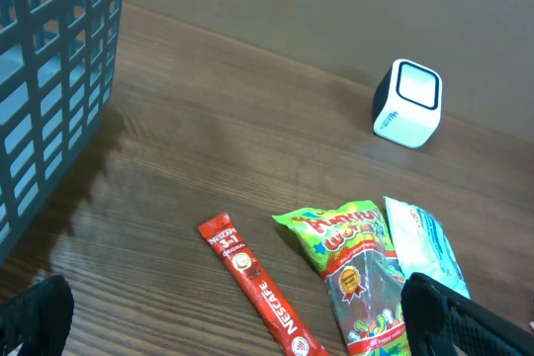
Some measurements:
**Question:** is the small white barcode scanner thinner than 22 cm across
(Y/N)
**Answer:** Y

